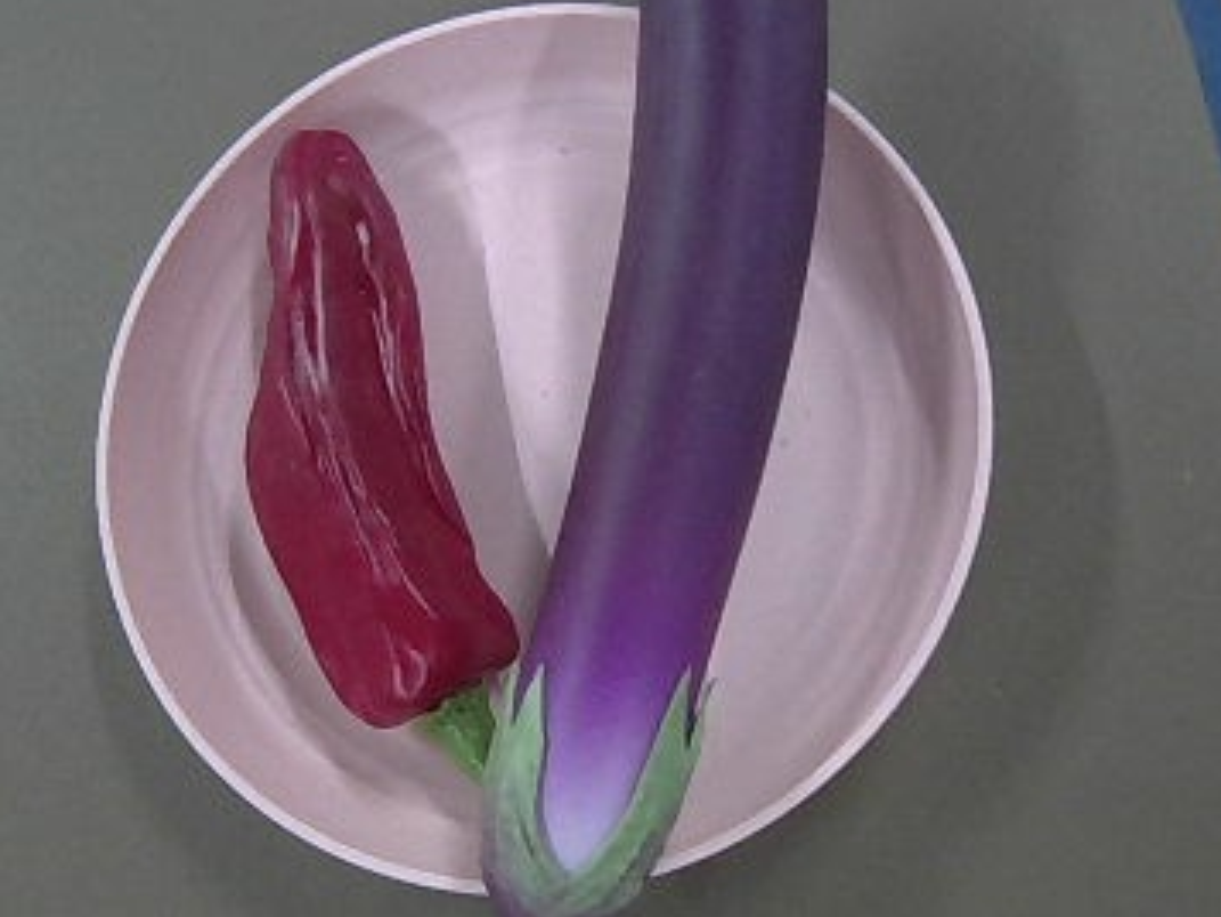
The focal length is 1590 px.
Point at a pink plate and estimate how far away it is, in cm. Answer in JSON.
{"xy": [890, 484], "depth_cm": 35.4}
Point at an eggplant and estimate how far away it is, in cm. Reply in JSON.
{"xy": [682, 333], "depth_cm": 31.1}
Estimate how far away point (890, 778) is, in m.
0.351
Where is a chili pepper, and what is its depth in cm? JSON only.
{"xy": [357, 484], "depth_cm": 33.5}
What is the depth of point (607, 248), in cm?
37.6
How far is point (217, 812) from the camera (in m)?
0.372
